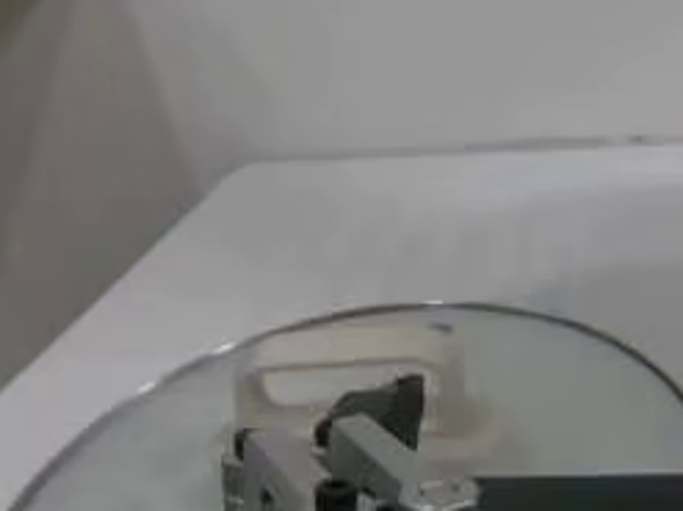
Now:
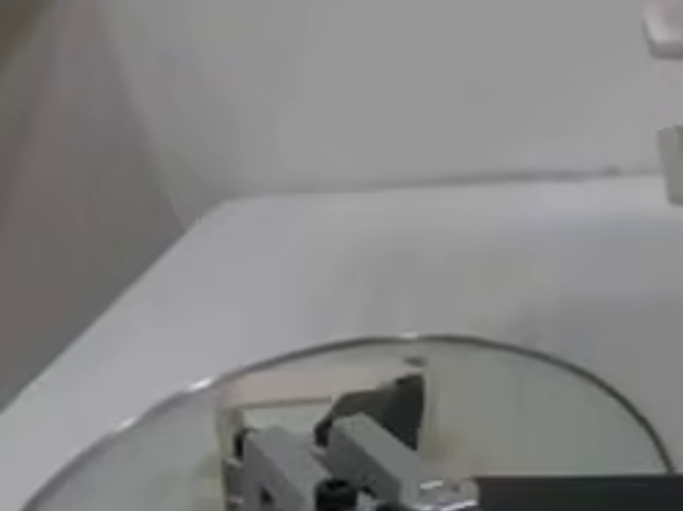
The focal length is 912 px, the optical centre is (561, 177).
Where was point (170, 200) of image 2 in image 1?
[188, 166]
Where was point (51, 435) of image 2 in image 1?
[68, 399]
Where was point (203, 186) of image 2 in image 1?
[221, 152]
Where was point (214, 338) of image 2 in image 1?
[233, 303]
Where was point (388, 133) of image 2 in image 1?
[410, 99]
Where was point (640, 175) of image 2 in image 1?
[667, 142]
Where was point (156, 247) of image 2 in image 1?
[174, 214]
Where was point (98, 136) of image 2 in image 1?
[115, 101]
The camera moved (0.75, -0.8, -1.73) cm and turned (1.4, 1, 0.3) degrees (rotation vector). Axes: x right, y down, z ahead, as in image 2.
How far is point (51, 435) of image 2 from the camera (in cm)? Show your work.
Same point in image 1: (68, 399)
Lens distortion: small
Corrected for the turn = (68, 399) rotated by (-1.4, -1, -0.3) degrees = (45, 428)
Shift in y = 428 − 435 = -7 px, too small to triangulate
Depth ≈ 45.1 cm
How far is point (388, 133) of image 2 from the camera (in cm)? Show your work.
Same point in image 1: (410, 99)
Lens distortion: small
Corrected for the turn = (410, 99) rotated by (-1.4, -1, -0.3) degrees = (394, 122)
Shift in y = 122 − 133 = -11 px
Pixels from centre = 122 − 177 = -55 px
Depth = (focal length × move down − pixels from centre × move ahead) / shift = (912 × (-0.8) − (-55) × (-1.73)) / (-11) = (-729.6 − 95.15) / (-11) = -824.75 / (-11) = 75.0 cm
